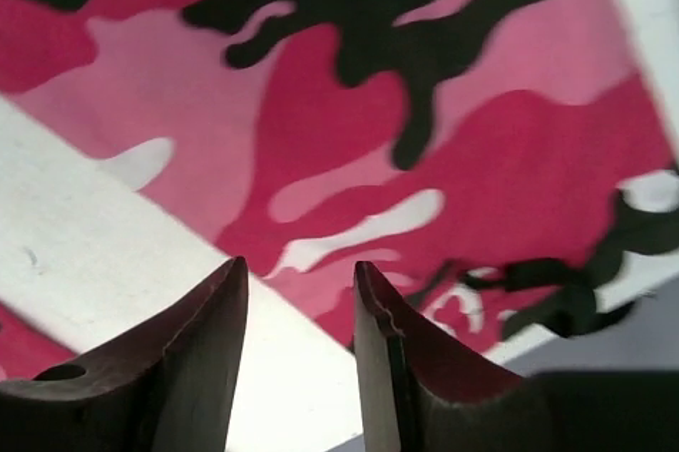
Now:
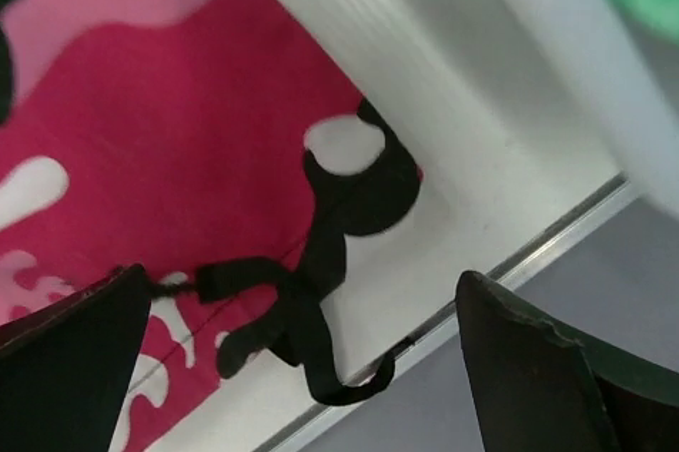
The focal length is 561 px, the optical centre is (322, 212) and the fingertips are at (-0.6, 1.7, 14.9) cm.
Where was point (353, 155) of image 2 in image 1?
[658, 200]
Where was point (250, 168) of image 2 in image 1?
[579, 203]
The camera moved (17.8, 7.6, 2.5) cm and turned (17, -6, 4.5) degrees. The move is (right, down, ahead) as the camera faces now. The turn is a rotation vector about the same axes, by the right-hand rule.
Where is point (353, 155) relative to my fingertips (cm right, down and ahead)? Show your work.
Same point in image 1: (658, 200)
Lens distortion: small
Corrected for the turn = (658, 200) rotated by (-17, 6, -4.5) degrees = (761, 344)
Parallax in x = 761 - 353 = 408 px
Pixels from centre = 761 - 322 = 439 px
Depth = (focal length * move right - pixels from centre * move ahead) / parallax = (561 * 17.8 - 439 * 2.5) / 408 = (9985.8 - 1097.5) / 408 = 8888.3 / 408 = 21.8 cm
Right of the camera = (x - centre x) * depth / focal length = (353 - 322) * 21.8 / 561 = 1.2 cm
Down from the camera = (y - centre y) * depth / focal length = (155 - 212) * 21.8 / 561 = -2.2 cm
Offset = (right, down, depth) - fingertips = (1.2, -2.2, 21.8) - (-0.6, 1.7, 14.9) = (1.8, -3.9, 6.9) cm
Between the fingers? no
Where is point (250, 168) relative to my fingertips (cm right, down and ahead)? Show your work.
Same point in image 1: (579, 203)
Lens distortion: small
Corrected for the turn = (579, 203) rotated by (-17, 6, -4.5) degrees = (670, 353)
Parallax in x = 670 - 250 = 420 px
Pixels from centre = 670 - 322 = 348 px
Depth = (focal length * move right - pixels from centre * move ahead) / parallax = (561 * 17.8 - 348 * 2.5) / 420 = (9985.8 - 870) / 420 = 9115.8 / 420 = 21.7 cm
Right of the camera = (x - centre x) * depth / focal length = (250 - 322) * 21.7 / 561 = -2.8 cm
Down from the camera = (y - centre y) * depth / focal length = (168 - 212) * 21.7 / 561 = -1.7 cm
Offset = (right, down, depth) - fingertips = (-2.8, -1.7, 21.7) - (-0.6, 1.7, 14.9) = (-2.2, -3.4, 6.8) cm
Between the fingers? no
